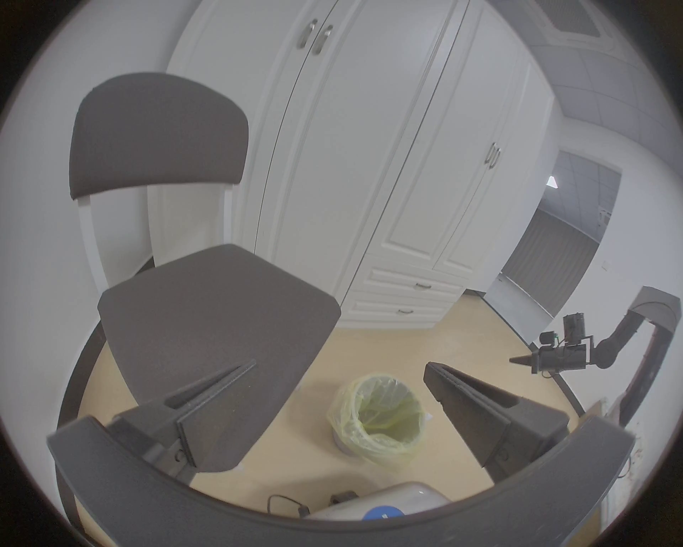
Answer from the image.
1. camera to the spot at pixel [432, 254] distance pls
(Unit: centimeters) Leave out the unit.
81
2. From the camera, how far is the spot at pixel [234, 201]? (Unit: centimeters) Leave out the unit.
49
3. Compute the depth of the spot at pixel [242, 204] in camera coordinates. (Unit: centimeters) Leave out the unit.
50
